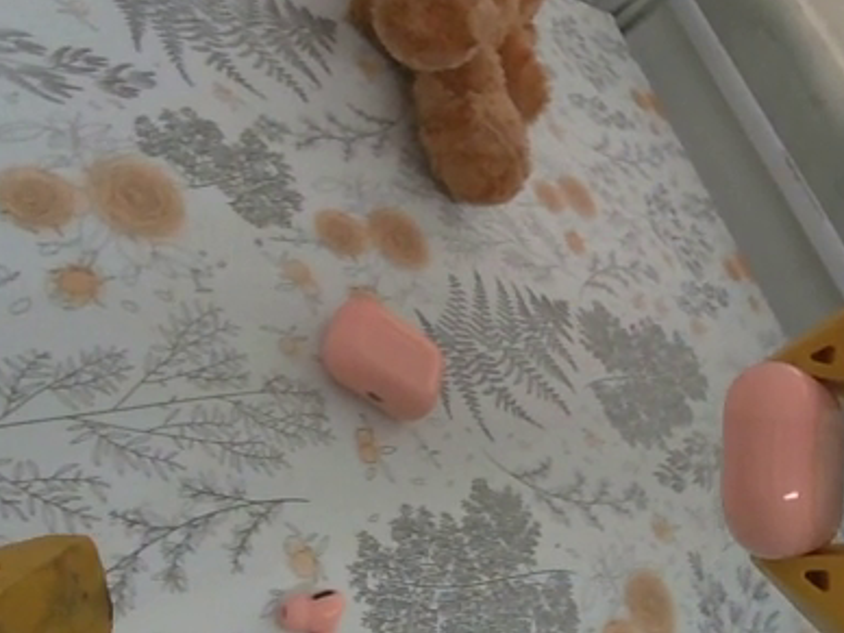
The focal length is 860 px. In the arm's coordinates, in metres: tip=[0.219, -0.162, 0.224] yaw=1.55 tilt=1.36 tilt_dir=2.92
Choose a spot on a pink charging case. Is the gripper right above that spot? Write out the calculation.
Pink charging case: pixel (784, 423)
Where the gripper would land: below the picture
Offset right in the picture ≈ 0.089 m
Offset up in the picture ≈ 0.070 m
Picture right, in the arm's axes = (cos(yaw), sin(yaw)) = (cos(1.55), sin(1.55)) = (0.021, 1.000)
Picture up, in the arm's axes = (-sin(yaw), cos(yaw)) = (-1.000, 0.021)
Move = offset right · picture right + offset up · picture up = 0.089 · (0.021, 1.000) + 0.070 · (-1.000, 0.021) = (-0.068, 0.090) m
Goal = tip + move = (0.219, -0.162) + (-0.068, 0.090) = (0.151, -0.072) m
Length of the move = √((-0.068)² + 0.090²) = 0.113 m
Lined up (within 0.02 m)? 0.113 ≥ 0.02, so no
